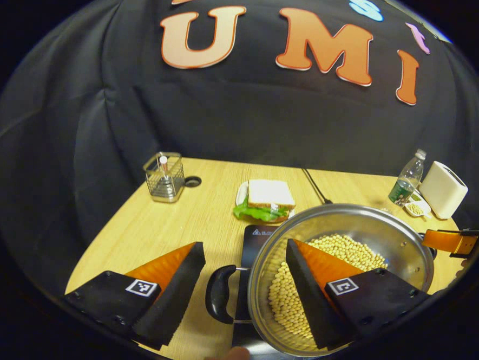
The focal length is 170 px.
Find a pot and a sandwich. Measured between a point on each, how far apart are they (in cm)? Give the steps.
Pot: at (360, 222), depth ≈ 21.1 cm
Sandwich: at (268, 203), depth ≈ 35.0 cm
Gap in the image plane ≈ 13.0 cm
Depth gap = 35.0 - 21.1 = 13.9 cm
Total distance = √(gap in the image plane² + depth gap²) = √(13.0² + 13.9²) = 19.0 cm
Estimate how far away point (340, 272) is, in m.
0.075
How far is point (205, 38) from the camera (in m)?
0.413
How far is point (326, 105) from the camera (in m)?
0.493
